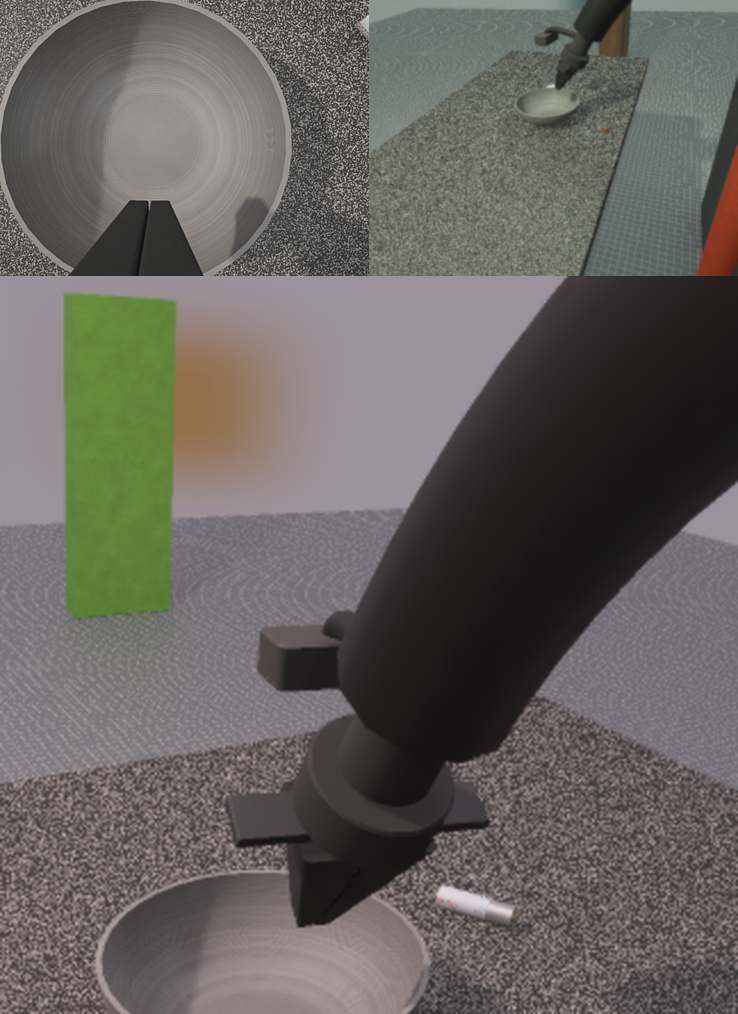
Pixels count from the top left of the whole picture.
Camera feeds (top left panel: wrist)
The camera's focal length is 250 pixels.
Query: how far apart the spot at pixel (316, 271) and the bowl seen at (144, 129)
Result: 17.0 centimetres.
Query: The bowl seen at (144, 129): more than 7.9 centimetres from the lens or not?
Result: Yes.
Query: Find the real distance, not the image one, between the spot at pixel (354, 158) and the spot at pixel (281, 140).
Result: 8.9 centimetres.
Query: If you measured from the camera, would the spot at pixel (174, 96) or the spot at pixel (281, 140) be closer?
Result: The spot at pixel (281, 140).
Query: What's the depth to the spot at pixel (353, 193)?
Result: 18.9 centimetres.
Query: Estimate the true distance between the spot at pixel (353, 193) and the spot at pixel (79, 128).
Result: 21.1 centimetres.
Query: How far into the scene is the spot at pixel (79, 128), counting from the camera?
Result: 18.3 centimetres.
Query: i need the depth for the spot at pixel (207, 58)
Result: 16.8 centimetres.
